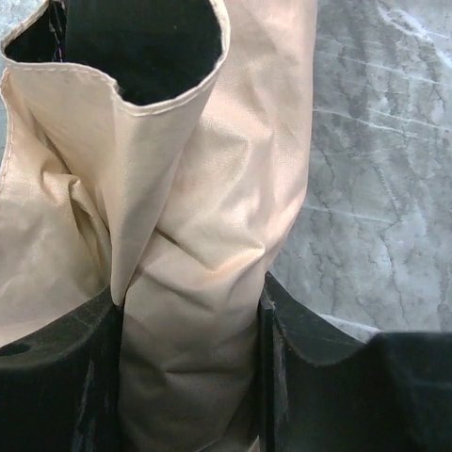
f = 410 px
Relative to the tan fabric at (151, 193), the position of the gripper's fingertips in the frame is lower.
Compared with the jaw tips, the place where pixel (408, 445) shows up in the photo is lower.
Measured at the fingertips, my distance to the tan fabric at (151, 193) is 0.07 m.
